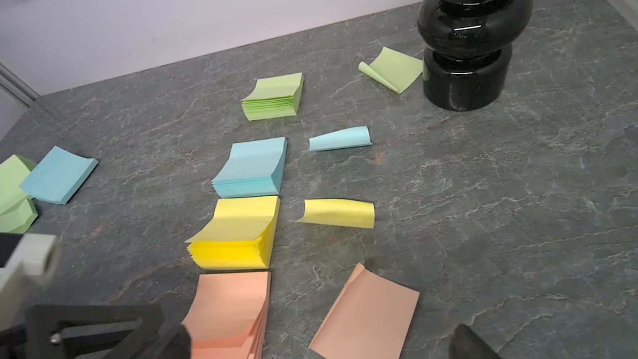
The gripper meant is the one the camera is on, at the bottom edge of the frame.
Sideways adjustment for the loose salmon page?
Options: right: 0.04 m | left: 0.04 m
right: 0.04 m

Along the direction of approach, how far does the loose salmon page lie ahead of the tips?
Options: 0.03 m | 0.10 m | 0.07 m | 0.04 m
0.10 m

